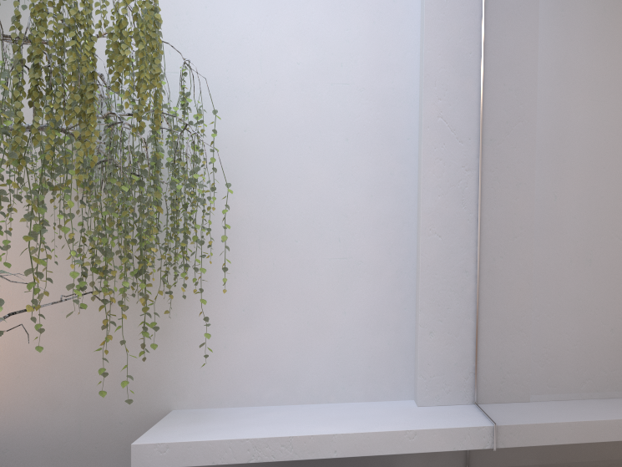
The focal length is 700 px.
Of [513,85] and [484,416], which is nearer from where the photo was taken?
[513,85]

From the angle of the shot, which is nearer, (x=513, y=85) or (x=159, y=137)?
(x=513, y=85)

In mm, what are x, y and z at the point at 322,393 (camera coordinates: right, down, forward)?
(62, 810, 3663)

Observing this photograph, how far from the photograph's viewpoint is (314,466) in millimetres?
3646

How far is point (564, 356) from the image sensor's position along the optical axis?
6.49 ft

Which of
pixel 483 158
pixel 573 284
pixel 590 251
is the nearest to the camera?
pixel 590 251

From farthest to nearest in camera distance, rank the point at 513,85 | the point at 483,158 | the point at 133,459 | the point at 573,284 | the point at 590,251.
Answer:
the point at 483,158 > the point at 133,459 > the point at 513,85 > the point at 573,284 > the point at 590,251

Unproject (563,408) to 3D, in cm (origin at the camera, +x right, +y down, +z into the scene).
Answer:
(74, 52, 196)

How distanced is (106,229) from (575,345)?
2046 mm

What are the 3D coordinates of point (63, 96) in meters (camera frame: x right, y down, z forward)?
(-0.78, -0.44, 2.69)

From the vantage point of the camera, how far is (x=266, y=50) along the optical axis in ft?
12.3

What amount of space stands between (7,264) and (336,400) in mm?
1542

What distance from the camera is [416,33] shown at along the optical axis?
147 inches

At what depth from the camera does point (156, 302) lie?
372 cm

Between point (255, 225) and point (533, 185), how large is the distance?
5.42 feet

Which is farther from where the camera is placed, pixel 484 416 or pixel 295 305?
pixel 295 305

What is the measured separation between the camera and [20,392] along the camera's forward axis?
3728 mm

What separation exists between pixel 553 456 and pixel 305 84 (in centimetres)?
235

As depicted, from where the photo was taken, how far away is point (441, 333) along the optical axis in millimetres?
3464

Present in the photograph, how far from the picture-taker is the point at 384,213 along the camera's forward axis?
12.1 ft

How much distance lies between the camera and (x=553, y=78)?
87.4 inches

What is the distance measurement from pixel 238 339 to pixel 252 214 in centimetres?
62

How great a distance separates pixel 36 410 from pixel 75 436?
0.21m
